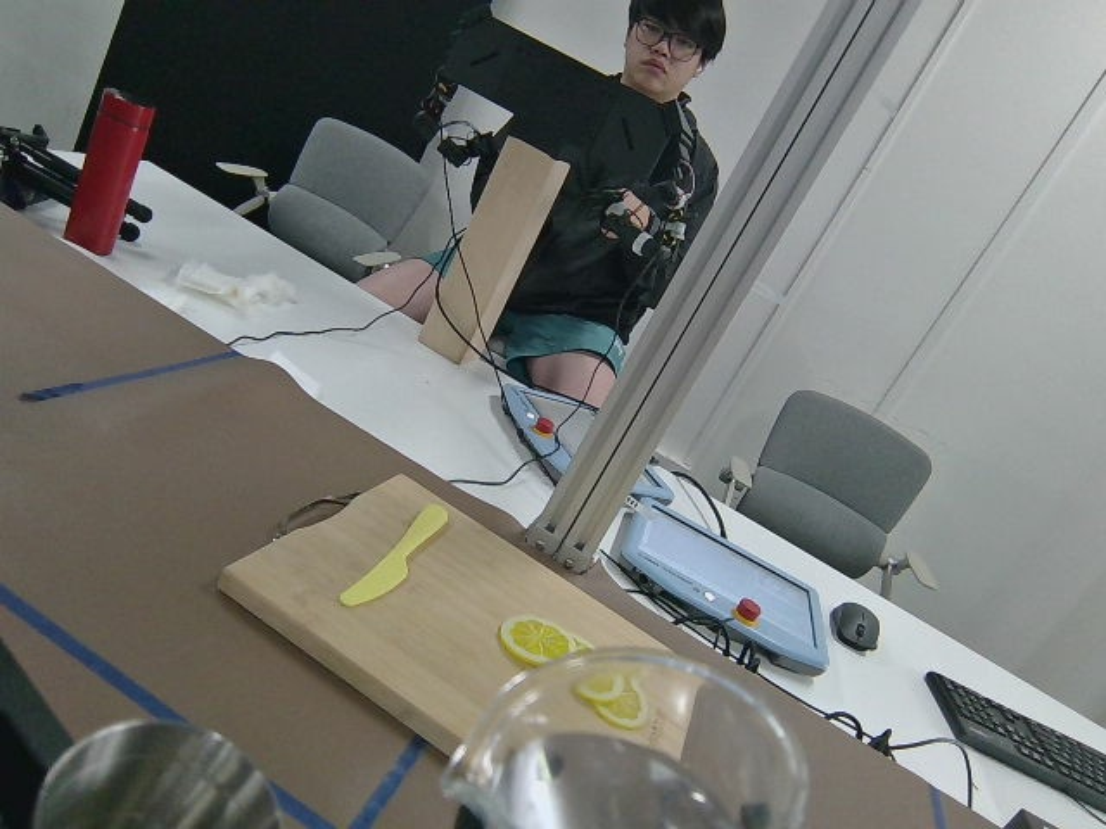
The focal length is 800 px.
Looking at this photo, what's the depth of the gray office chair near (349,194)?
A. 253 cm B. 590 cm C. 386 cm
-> A.
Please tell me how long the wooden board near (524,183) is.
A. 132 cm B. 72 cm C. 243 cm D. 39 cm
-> D.
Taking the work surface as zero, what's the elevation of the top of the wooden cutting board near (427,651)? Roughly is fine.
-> 2 cm
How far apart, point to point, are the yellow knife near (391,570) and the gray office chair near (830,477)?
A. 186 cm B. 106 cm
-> A.
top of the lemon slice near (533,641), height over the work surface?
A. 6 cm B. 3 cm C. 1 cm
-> B.
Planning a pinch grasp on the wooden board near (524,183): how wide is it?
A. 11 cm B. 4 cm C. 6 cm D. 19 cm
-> A.
